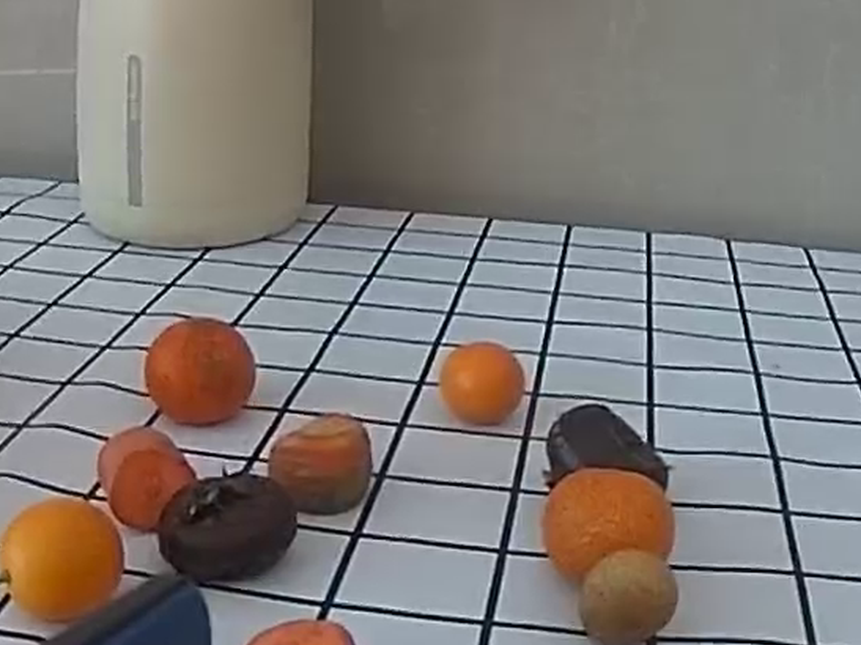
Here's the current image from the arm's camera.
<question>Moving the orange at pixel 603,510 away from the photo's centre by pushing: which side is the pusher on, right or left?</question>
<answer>left</answer>
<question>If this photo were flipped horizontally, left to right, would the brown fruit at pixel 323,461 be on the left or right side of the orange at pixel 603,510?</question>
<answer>right</answer>
